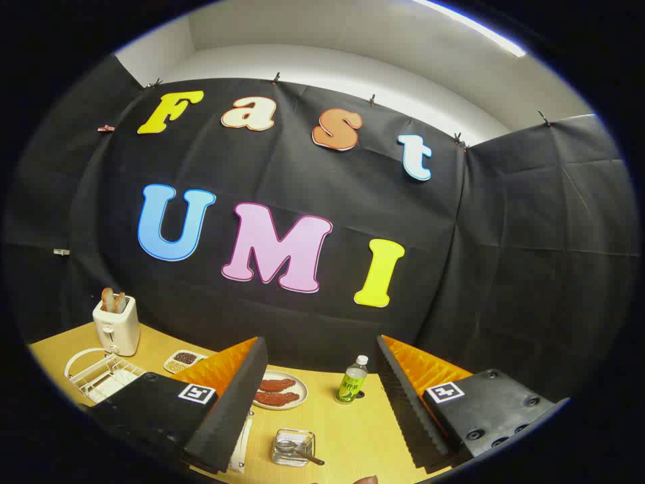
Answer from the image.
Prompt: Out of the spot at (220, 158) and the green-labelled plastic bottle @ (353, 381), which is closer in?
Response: It looks like the green-labelled plastic bottle @ (353, 381) is nearer.

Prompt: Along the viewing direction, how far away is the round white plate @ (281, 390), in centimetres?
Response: Depth: 48.1 centimetres.

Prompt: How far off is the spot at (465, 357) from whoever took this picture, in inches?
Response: Estimated at 24.9 inches.

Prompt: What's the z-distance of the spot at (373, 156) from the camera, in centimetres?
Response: Maybe 83.1 centimetres.

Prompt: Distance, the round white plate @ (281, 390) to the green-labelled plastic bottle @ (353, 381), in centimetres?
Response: Looks like 21.2 centimetres.

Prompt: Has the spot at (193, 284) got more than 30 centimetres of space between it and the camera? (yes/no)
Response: Yes

